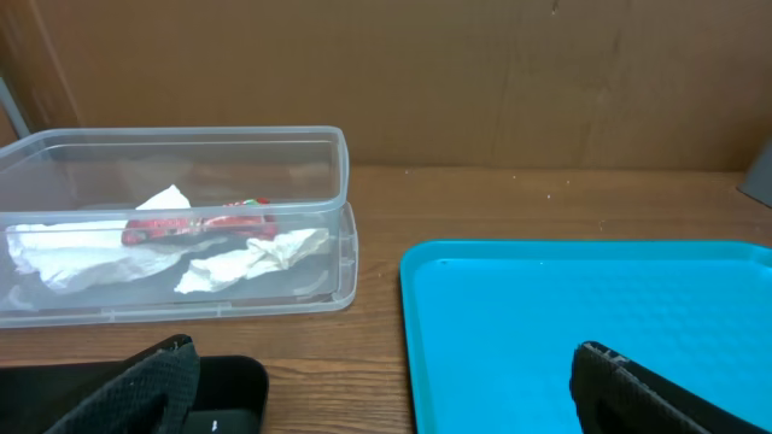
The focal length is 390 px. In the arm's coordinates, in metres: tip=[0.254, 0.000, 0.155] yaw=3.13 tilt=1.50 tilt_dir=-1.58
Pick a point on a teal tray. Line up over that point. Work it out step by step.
Teal tray: at (508, 300)
Spot straight below the gripper: below the picture
Gap right in the picture ≈ 0.115 m
Gap up in the picture ≈ 0.203 m
Picture right, in the arm's axes = (cos(yaw), sin(yaw)) = (cos(3.13), sin(3.13)) = (-1.000, 0.012)
Picture up, in the arm's axes = (-sin(yaw), cos(yaw)) = (-0.012, -1.000)
Move = gap right × picture right + gap up × picture up = 0.115 × (-1.000, 0.012) + 0.203 × (-0.012, -1.000) = (-0.117, -0.202) m
Goal = tip + move = (0.254, 0.000) + (-0.117, -0.202) = (0.137, -0.202) m
Length of the move = √((-0.117)² + (-0.202)²) = 0.233 m
Lined up to begin with (within 0.02 m)? 0.233 ≥ 0.02, so no
